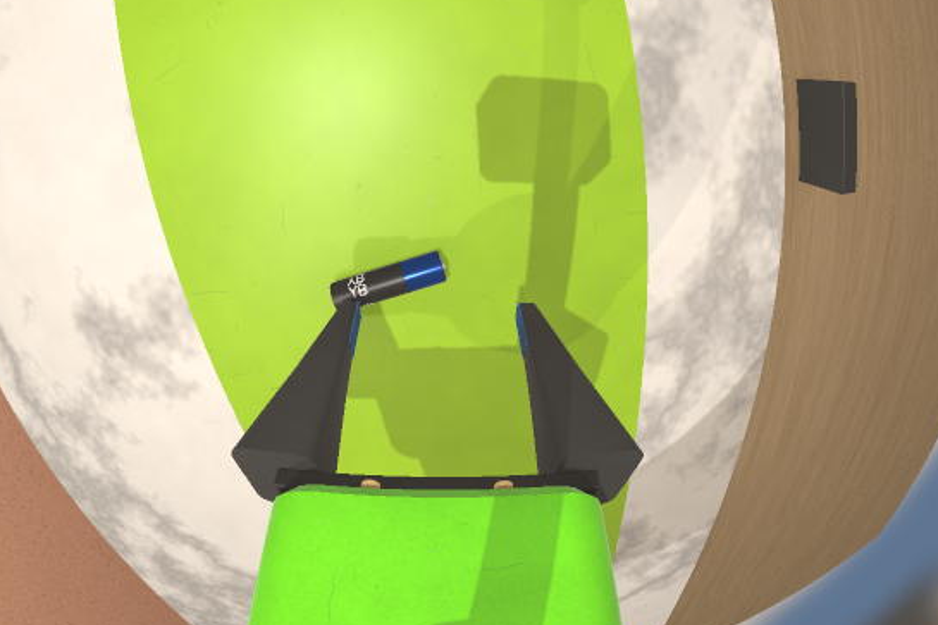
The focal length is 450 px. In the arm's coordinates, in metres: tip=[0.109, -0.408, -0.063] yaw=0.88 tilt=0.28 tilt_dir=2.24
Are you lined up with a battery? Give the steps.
Battery: at (389, 281)
Going straight down, the gripper lands at: (434, 284)
Offset right in the picture ≈ -0.019 m
Offset up in the picture ≈ 0.008 m
Picture right, in the arm's axes = (cos(yaw), sin(yaw)) = (cos(0.88), sin(0.88)) = (0.637, 0.771)
Picture up, in the arm's axes = (-sin(yaw), cos(yaw)) = (-0.771, 0.637)
Move = offset right · picture right + offset up · picture up = -0.019 · (0.637, 0.771) + 0.008 · (-0.771, 0.637) = (-0.018, -0.010) m
Goal = tip + move = (0.109, -0.408) + (-0.018, -0.010) = (0.091, -0.418) m
Distance to move = √((-0.018)² + (-0.010)²) = 0.021 m
Lined up (within 0.02 m)? 0.021 ≥ 0.02, so no
